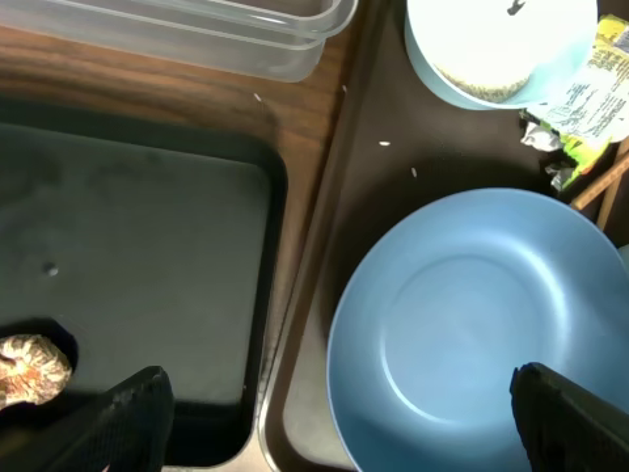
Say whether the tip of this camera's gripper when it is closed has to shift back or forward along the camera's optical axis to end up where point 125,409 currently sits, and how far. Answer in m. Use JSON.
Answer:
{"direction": "back", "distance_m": 0.017}

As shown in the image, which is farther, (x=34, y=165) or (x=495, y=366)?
(x=495, y=366)

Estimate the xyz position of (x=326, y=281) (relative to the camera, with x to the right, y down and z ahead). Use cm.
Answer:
(0.9, 3.0, 28.2)

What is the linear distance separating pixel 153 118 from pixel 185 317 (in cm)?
12.7

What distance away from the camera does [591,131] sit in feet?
0.783

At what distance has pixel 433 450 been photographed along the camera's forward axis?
28.0 cm

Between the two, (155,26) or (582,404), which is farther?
(155,26)

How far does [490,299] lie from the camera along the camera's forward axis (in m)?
0.290

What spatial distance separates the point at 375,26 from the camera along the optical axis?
282 millimetres

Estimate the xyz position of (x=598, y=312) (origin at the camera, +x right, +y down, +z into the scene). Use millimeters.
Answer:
(190, 51, 270)

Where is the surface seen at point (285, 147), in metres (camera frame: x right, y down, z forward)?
(-0.019, -0.058, 0.280)

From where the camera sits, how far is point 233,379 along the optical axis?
0.915ft

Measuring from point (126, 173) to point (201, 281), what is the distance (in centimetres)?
8.1

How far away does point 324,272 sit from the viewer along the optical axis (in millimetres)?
282

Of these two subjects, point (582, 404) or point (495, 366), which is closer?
point (582, 404)

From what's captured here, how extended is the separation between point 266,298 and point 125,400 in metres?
0.198

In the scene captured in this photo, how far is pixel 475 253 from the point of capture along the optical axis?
0.281 meters

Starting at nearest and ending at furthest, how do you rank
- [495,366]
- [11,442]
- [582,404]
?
[582,404]
[11,442]
[495,366]

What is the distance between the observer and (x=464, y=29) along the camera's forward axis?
27.2cm

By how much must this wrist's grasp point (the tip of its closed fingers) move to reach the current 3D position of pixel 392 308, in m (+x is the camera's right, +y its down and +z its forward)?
(0.046, 0.014, 0.185)

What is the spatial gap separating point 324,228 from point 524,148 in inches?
6.05

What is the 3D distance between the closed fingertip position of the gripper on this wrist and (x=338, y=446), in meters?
0.218

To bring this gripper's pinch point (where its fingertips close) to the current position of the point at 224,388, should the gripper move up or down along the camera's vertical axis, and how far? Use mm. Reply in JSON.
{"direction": "down", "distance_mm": 65}

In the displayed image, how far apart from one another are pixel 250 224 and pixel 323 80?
0.106 meters

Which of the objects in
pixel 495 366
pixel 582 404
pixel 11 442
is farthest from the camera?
pixel 495 366

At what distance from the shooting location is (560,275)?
0.913ft

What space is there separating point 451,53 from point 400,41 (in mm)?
36
